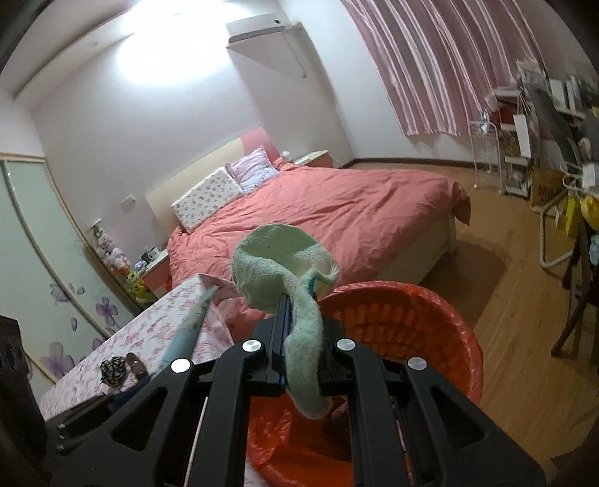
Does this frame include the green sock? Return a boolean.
true
